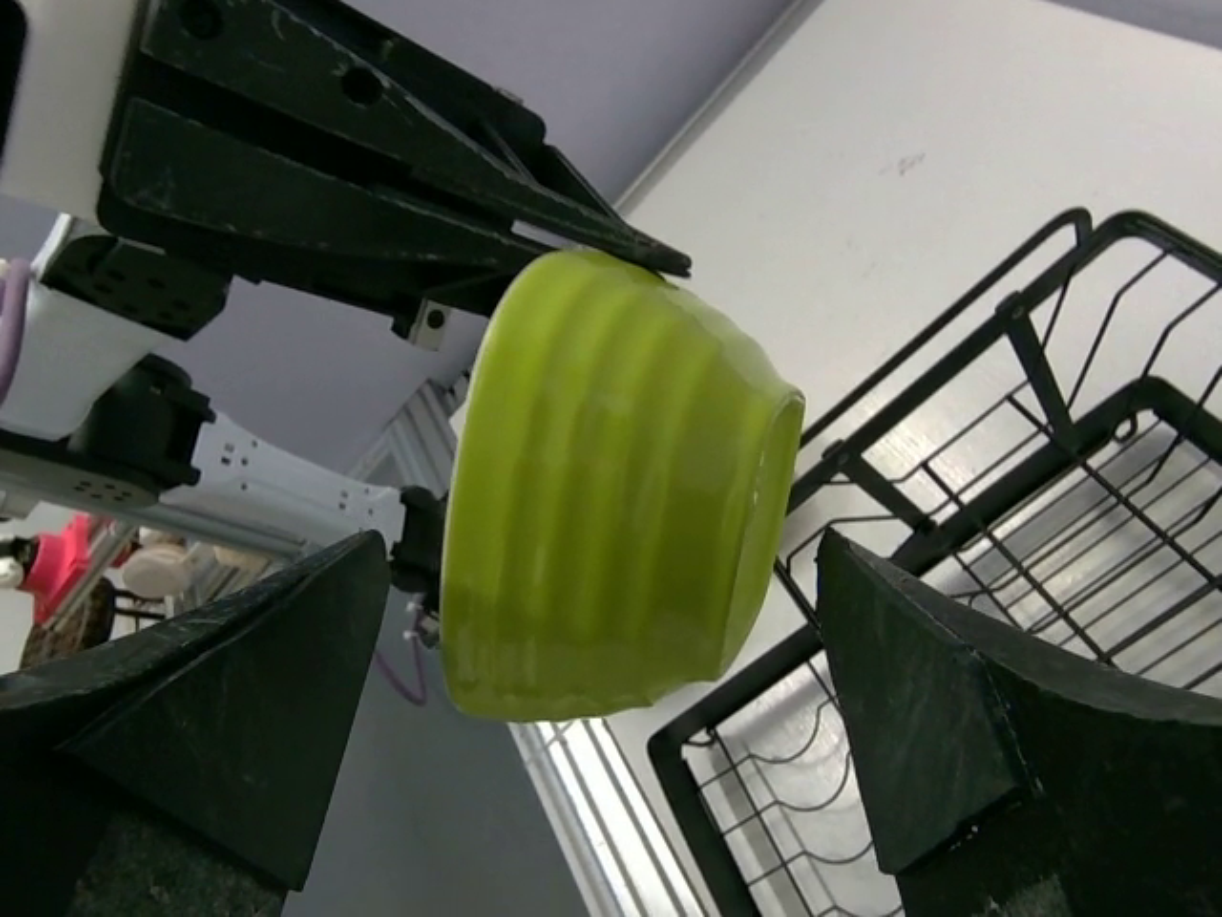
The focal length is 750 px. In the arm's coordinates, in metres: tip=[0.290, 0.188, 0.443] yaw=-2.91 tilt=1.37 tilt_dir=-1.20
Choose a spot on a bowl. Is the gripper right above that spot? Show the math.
Bowl: at (611, 516)
Where the gripper would land: (599, 547)
Gap right in the image ≈ 0.016 m
Gap up in the image ≈ -0.003 m
Image right, in the arm's axes = (cos(yaw), sin(yaw)) = (cos(-2.91), sin(-2.91)) = (-0.973, -0.230)
Image up, in the arm's axes = (-sin(yaw), cos(yaw)) = (0.230, -0.973)
Move = gap right × image right + gap up × image up = 0.016 × (-0.973, -0.230) + (-0.003) × (0.230, -0.973) = (-0.016, -0.001) m
New position = tip + move = (0.290, 0.188) + (-0.016, -0.001) = (0.274, 0.187) m
Length of the move = √((-0.016)² + (-0.001)²) = 0.016 m
Lined up (within 0.02 m)? 0.016 < 0.02, so yes
